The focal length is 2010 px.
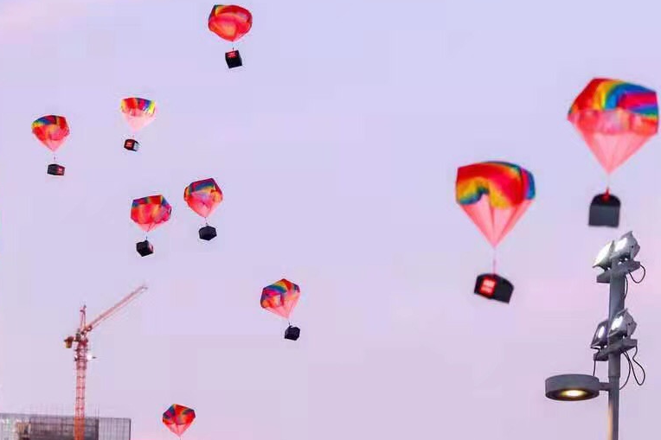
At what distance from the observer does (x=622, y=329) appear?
2637 centimetres

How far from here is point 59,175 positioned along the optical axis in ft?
213

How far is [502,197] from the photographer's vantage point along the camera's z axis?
30410 mm

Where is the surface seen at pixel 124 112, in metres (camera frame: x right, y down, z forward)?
(-6.64, -3.46, 65.81)

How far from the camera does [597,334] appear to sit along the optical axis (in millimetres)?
26908

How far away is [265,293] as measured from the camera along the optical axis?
67661mm

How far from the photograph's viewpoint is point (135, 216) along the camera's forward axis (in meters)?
66.9

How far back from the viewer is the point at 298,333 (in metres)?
57.5

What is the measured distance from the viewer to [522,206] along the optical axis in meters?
30.6

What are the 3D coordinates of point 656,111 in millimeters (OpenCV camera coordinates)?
(4612, -1549, 28353)

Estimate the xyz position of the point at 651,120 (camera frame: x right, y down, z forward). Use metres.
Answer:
(4.53, -1.41, 28.29)

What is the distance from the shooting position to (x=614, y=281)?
26.7 metres
